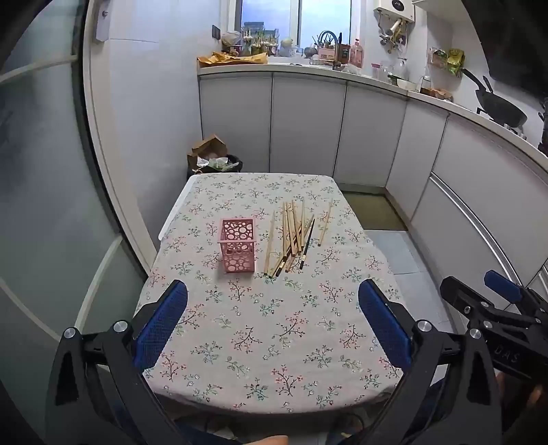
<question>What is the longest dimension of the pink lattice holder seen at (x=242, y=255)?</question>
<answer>12.2 centimetres</answer>
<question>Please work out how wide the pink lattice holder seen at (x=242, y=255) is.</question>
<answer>6.9 centimetres</answer>
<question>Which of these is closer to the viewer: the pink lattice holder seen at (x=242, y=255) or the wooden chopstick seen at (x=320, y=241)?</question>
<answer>the pink lattice holder</answer>
